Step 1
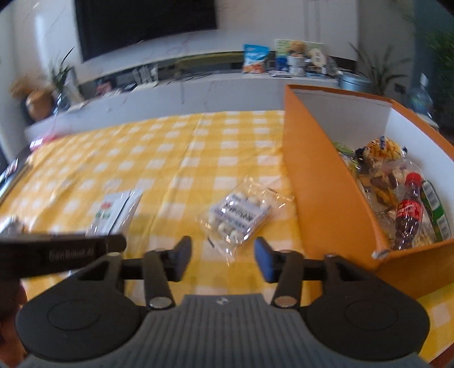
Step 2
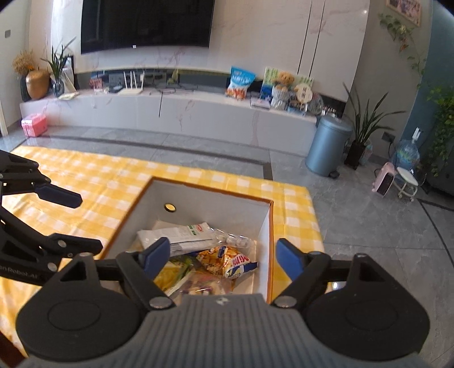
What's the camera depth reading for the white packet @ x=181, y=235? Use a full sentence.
The photo places the white packet @ x=181, y=235 at a depth of 337 mm.

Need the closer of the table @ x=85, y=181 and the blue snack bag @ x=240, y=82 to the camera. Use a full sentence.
Of the two, the table @ x=85, y=181 and the blue snack bag @ x=240, y=82, the one nearest the camera is the table.

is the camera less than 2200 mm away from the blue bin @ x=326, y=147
Yes

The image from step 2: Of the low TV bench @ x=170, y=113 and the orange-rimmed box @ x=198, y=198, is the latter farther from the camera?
No

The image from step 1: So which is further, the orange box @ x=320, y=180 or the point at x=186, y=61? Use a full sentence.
Of the orange box @ x=320, y=180 and the point at x=186, y=61, the camera is farther from the point at x=186, y=61.

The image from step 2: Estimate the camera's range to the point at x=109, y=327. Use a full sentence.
The camera is separated from the point at x=109, y=327 by 42 mm.

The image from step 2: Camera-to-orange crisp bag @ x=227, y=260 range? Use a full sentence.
As far as I can tell, the orange crisp bag @ x=227, y=260 is 298 mm from the camera.

